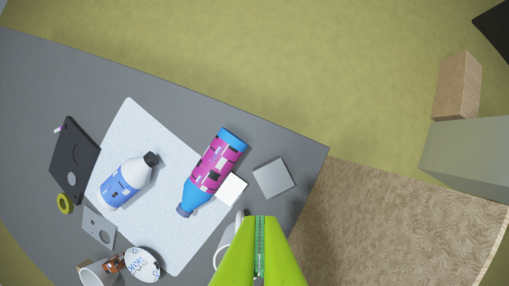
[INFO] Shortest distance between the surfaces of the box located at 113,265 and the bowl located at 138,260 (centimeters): 0.8
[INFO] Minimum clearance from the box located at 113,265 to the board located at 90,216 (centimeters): 1.3
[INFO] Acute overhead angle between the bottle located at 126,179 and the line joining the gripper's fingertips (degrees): 37
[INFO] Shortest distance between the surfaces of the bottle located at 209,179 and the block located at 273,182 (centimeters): 3.0
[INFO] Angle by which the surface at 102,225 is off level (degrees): 1
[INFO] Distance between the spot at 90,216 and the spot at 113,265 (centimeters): 13.9
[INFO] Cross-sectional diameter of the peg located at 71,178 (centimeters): 3.4
